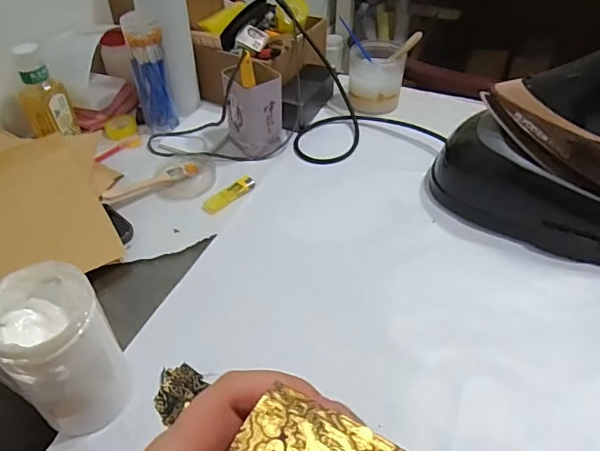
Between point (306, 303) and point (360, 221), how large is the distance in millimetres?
132

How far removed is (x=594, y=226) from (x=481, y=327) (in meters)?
0.184

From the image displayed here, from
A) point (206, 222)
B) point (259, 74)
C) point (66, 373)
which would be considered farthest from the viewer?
point (259, 74)

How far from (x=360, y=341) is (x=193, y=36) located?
1.703 ft

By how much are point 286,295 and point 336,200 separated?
15.4 cm

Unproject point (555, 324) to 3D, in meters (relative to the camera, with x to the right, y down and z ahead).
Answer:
(0.235, 0.091, 0.491)

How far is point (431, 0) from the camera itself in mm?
2057

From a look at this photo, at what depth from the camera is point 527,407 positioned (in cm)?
43.6

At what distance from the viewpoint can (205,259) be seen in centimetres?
54.6

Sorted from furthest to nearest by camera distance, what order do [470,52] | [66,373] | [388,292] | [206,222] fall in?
[470,52]
[206,222]
[388,292]
[66,373]

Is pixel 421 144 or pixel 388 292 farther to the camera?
pixel 421 144

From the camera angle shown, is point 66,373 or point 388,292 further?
point 388,292

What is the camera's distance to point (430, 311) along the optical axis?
1.640 feet

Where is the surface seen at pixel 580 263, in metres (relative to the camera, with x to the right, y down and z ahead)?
(0.290, 0.038, 0.550)

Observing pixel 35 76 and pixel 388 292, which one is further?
pixel 35 76

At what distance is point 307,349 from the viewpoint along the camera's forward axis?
0.481 meters

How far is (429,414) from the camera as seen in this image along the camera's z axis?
1.425 feet

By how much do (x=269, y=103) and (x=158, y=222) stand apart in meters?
0.220

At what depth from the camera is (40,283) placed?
0.373 meters

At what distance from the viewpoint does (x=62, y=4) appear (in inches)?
28.91

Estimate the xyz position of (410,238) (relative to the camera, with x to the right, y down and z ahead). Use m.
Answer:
(0.123, 0.013, 0.569)

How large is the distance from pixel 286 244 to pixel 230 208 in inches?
3.78

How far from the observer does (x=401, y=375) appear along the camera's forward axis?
0.460 meters
